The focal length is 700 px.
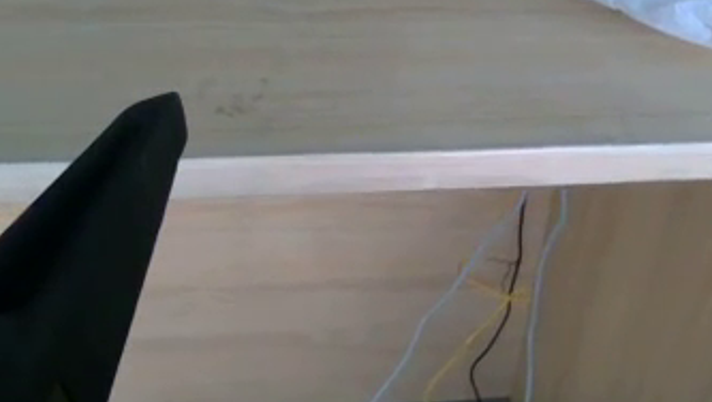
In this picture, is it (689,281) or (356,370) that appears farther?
(356,370)

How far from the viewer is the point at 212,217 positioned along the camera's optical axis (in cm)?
89.6

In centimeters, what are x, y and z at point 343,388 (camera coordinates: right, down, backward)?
(-1.8, 29.6, -113.2)

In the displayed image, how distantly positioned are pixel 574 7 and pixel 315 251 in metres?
0.641

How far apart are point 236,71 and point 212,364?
2.851ft

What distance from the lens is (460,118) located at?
260 millimetres

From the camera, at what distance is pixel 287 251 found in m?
0.933

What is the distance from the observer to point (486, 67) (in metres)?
0.290

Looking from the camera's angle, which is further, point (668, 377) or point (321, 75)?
point (668, 377)

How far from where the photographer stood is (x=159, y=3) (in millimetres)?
338

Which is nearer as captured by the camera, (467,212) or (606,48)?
(606,48)

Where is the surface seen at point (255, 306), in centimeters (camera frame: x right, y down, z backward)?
(-13.9, 14.8, -100.6)

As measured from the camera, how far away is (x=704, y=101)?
0.881 feet

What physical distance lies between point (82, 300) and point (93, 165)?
2.2 cm

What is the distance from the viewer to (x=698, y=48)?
0.992 ft

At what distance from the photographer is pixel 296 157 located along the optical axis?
24.3cm

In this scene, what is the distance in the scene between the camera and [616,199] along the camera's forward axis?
67.3 cm

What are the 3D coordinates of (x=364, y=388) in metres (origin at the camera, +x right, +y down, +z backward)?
(0.016, 0.297, -1.134)

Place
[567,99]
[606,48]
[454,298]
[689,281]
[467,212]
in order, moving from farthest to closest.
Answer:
[454,298] > [467,212] > [689,281] > [606,48] > [567,99]

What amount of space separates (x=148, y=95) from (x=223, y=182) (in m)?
0.057

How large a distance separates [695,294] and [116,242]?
54.4 cm

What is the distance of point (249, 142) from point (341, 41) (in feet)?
0.273

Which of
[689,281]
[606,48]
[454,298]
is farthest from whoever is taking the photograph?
[454,298]
